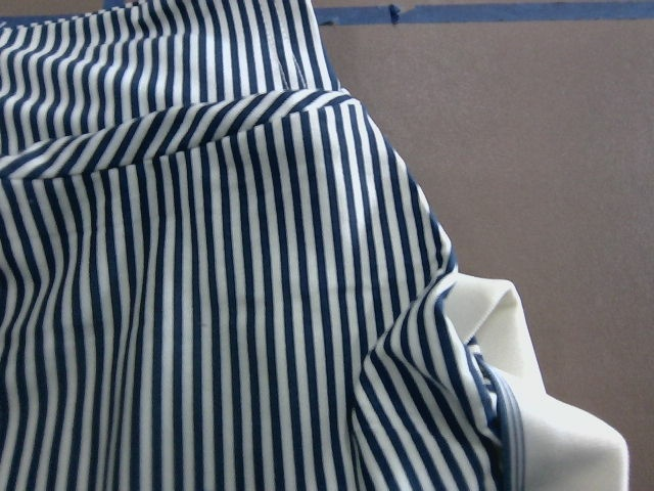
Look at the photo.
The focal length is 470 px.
What's the depth to pixel (205,297), in millimeters? No need to be exact.

155 mm

Please compute the straight-line distance between pixel (128,259) and pixel (475,157). Measure in millimeters. No need to be exact.

139 mm

I'd like to know the distance between pixel (550,303) and pixel (509,419). Measure in millimeters. No need to be exact.

64 mm

Tell me the distance between the camera and pixel (634,182). Measure in millimeters. No need to be exact.

192 mm

From where this photo was taken, how far away is pixel (550,303), in millimeters? No need to be exact.

177 mm

Is pixel (128,259) nearer the camera than pixel (509,419) is? (yes/no)

no

